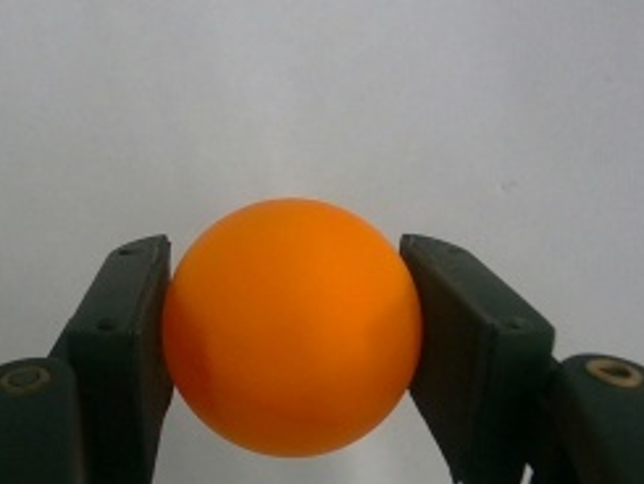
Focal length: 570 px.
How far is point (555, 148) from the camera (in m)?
0.17
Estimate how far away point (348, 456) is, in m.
0.17
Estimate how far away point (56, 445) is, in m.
0.06
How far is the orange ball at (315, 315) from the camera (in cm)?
9.4
